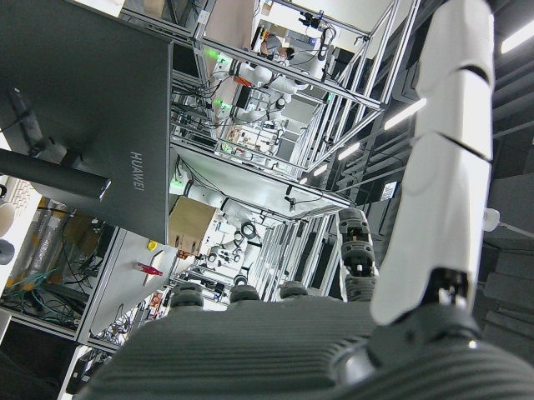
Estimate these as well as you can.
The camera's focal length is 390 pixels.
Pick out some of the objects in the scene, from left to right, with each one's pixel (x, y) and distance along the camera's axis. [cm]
1. white keyboard: [19, 192]; 95.9 cm
2. black Huawei monitor: [83, 88]; 54.9 cm

